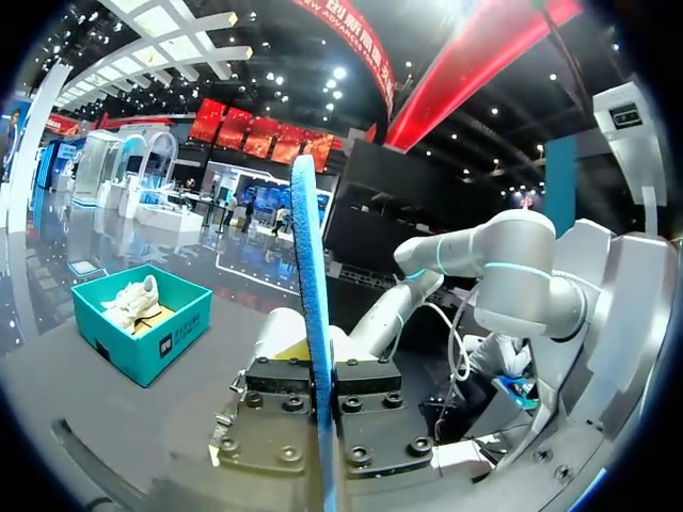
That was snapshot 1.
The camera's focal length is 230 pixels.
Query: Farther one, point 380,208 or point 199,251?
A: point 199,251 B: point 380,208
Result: A
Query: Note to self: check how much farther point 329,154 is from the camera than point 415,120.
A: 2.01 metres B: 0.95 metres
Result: A
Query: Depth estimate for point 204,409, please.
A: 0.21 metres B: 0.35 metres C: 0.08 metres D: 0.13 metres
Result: B
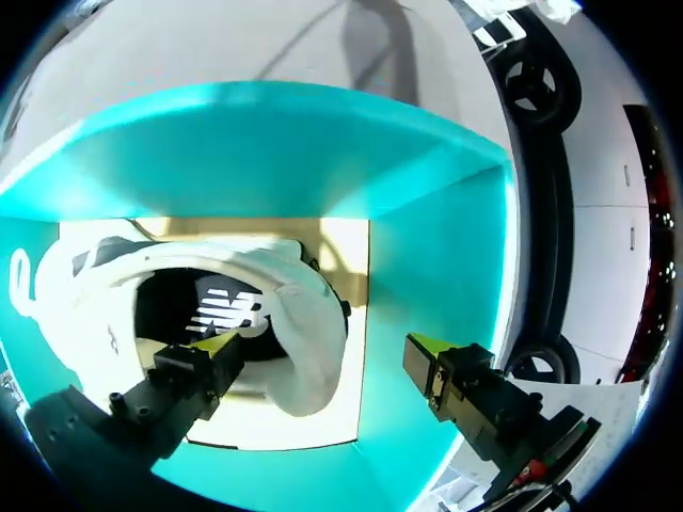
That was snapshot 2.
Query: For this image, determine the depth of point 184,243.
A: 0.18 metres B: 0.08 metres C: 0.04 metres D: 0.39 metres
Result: B
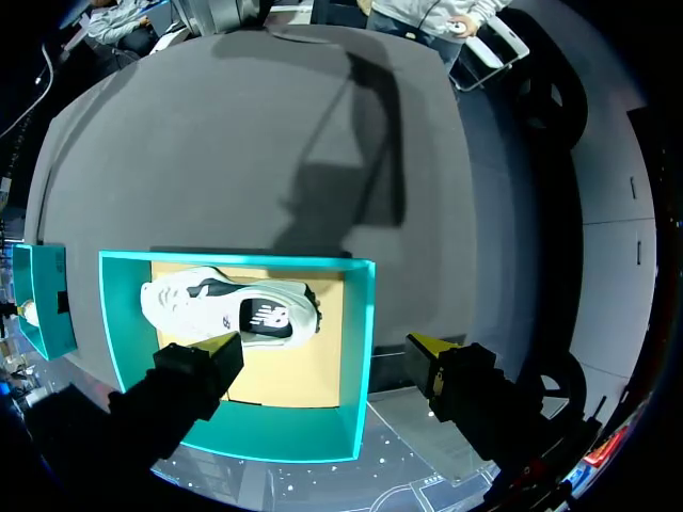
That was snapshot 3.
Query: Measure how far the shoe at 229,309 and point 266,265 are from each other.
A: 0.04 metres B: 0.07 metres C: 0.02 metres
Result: B
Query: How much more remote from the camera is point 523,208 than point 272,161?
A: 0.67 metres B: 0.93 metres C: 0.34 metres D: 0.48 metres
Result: B
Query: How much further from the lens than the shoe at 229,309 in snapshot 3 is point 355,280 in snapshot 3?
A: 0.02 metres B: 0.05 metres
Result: B
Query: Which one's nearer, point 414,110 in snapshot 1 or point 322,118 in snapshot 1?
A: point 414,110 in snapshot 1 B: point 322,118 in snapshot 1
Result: A
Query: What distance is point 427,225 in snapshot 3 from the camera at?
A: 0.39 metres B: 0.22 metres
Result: A
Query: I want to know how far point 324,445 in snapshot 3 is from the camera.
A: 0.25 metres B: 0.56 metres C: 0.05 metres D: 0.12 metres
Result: A
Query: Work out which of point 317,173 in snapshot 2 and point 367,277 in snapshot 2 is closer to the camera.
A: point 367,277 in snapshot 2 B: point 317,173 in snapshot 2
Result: B
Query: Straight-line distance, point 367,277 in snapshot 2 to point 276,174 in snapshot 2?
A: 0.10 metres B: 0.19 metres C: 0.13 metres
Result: C
